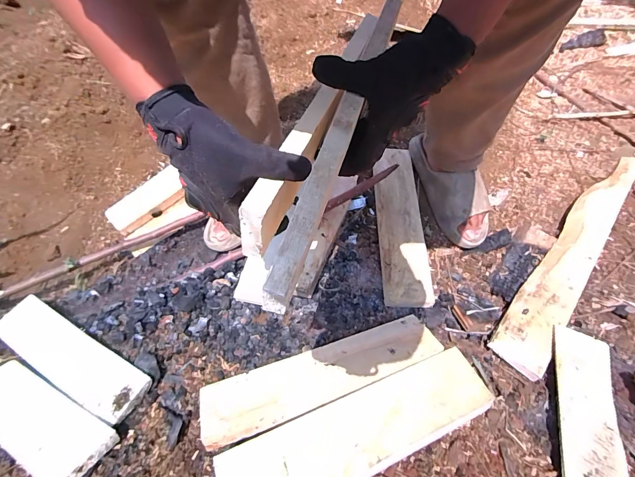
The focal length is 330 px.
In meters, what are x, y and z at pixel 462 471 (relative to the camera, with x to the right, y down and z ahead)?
(0.205, 0.328, 0.472)

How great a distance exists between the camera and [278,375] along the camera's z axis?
538 millimetres

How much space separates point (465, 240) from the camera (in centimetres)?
70.4

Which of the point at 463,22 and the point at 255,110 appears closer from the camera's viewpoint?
the point at 463,22

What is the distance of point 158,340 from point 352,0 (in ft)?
4.685

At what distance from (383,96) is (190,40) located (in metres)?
0.293

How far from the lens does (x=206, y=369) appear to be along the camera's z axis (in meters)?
0.613

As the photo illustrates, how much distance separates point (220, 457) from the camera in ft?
1.444

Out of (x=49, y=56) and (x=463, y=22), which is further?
(x=49, y=56)

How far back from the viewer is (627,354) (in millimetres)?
557

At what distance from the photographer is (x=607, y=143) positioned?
90.0 cm

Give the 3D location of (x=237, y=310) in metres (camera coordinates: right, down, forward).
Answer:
(-0.157, 0.141, 0.664)

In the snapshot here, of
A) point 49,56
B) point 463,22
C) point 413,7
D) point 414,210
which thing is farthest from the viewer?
point 413,7

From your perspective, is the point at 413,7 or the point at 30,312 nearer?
the point at 30,312

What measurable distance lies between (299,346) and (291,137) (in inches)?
15.58

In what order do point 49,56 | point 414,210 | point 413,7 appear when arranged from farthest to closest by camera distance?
point 413,7, point 49,56, point 414,210

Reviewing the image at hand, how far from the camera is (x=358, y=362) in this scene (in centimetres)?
53.3

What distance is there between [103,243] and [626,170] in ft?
4.276

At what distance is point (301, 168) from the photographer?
300 mm

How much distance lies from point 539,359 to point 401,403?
0.921 ft

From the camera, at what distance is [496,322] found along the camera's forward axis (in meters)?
0.638

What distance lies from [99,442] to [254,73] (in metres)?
0.619

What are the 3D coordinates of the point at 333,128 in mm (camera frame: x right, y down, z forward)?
(16, -104, 313)
